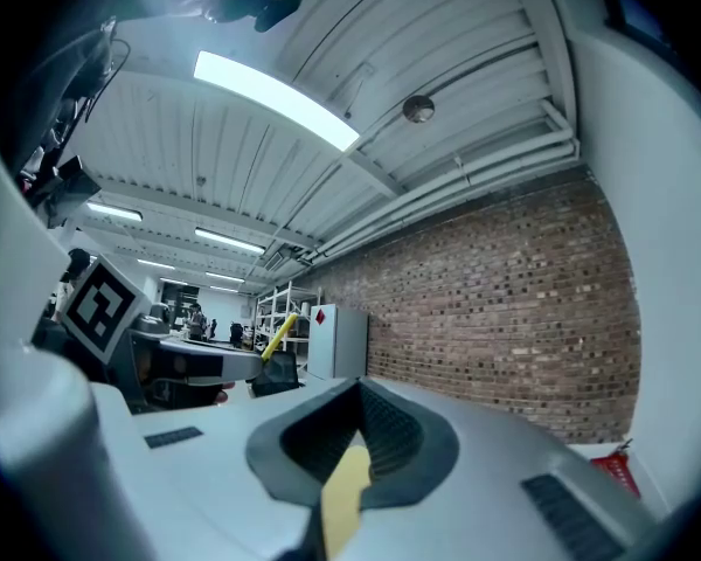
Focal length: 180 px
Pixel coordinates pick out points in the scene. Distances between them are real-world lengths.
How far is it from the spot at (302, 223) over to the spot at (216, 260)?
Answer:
Roughly 2.96 m.
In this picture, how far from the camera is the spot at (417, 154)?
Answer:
Roughly 1.47 m.
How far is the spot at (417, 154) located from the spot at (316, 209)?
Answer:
Roughly 1.52 m.
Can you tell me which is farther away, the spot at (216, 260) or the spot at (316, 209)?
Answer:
The spot at (216, 260).
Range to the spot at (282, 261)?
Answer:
Roughly 3.58 m.
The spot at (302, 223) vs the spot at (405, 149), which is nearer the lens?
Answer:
The spot at (405, 149).
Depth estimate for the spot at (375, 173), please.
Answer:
Roughly 1.63 m.
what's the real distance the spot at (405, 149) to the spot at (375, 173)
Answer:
Roughly 0.38 m.
